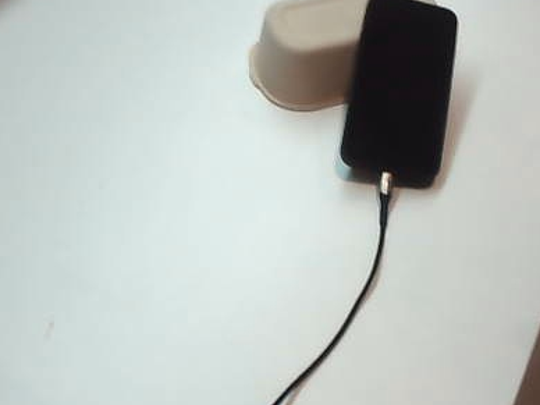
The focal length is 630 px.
Operator: Please report the distance between the lens and the black phone at x=398, y=98.
1: 0.514 metres
2: 0.808 metres
Robot: 1
Operator: The black phone at x=398, y=98 width?
1: 0.081 metres
2: 0.055 metres
Robot: 1
